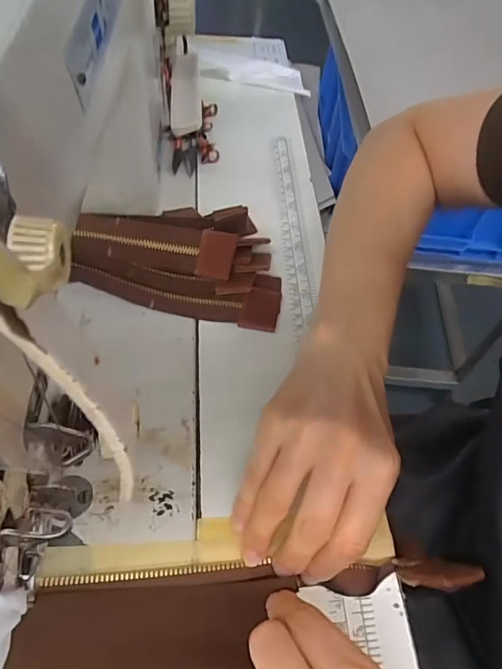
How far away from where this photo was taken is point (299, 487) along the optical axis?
0.228 m

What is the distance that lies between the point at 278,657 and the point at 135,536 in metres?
0.108

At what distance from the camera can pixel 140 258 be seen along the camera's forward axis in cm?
35.5

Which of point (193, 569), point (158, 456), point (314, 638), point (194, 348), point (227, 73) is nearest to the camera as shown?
point (314, 638)

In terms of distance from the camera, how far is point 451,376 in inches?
42.81

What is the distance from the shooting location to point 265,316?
0.344m

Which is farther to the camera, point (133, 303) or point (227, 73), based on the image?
point (227, 73)

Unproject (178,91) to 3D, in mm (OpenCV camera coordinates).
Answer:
(-59, -200, 394)

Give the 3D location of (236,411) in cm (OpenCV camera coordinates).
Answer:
(-0.9, 5.0, 30.9)

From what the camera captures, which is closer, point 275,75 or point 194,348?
point 194,348

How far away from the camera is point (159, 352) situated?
32.8 centimetres

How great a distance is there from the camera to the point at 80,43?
0.181 meters

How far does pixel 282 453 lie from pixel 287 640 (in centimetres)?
7.8

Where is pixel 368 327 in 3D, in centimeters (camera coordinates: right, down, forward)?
(6.9, -0.4, 27.9)

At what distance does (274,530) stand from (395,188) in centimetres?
23.6

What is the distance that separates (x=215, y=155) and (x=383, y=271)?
0.226 meters

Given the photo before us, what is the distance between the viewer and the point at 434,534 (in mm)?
413

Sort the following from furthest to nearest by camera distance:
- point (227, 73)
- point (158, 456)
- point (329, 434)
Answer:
point (227, 73), point (158, 456), point (329, 434)

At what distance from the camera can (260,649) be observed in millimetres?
184

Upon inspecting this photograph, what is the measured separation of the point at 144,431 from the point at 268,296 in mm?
130

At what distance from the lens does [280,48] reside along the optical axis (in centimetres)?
58.1

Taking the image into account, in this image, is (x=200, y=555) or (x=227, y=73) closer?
(x=200, y=555)

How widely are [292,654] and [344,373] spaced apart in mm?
131
